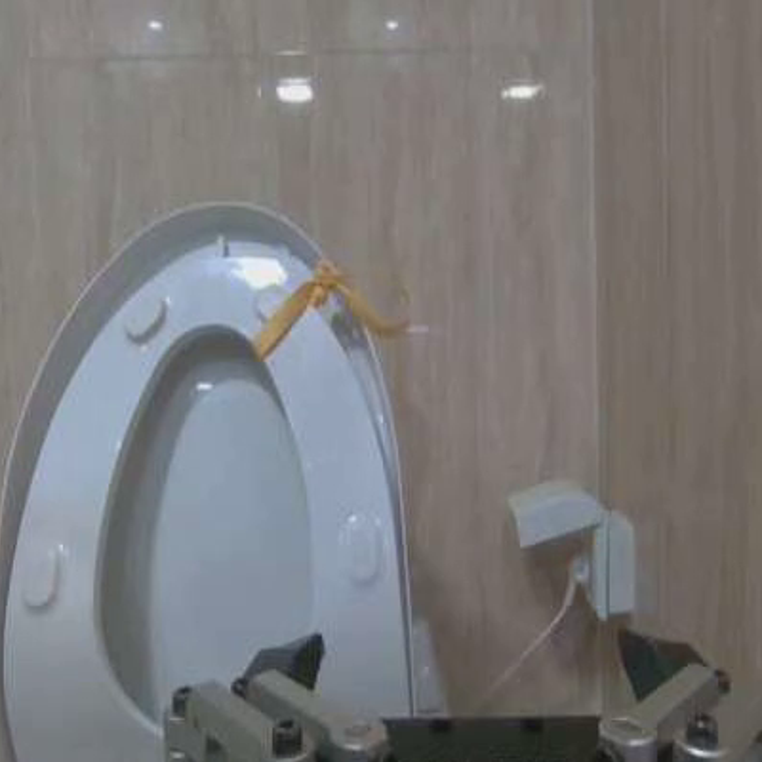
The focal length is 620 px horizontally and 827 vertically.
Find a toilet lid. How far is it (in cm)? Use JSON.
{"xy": [200, 519], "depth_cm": 62.6}
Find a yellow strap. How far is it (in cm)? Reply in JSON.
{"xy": [326, 282], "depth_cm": 60.3}
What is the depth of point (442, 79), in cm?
87.8
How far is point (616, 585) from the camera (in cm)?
81.2
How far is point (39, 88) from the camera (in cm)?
83.1
